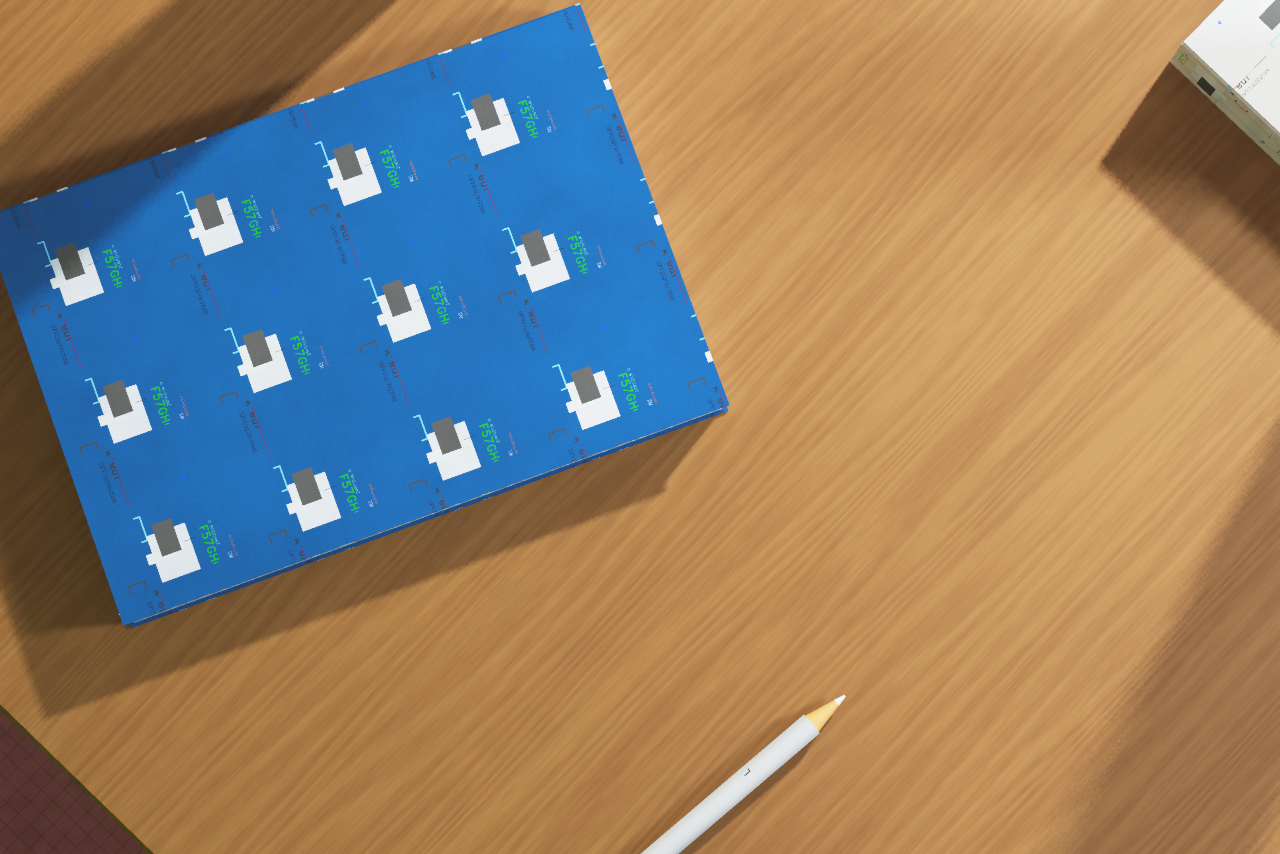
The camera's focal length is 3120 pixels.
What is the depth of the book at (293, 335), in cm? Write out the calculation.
Actual size ≈ 24.1 cm
Edge pixels: (53, 423), (654, 205)
Apparent size = √((654 − 53)² + (423 − 205)²) = 639 px
Distance from the camera = focal length × actual size / apparent size = 3120 × 24.1 / 639 = 117.7 cm
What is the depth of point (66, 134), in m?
1.208
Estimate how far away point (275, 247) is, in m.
1.183
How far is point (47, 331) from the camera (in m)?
1.179
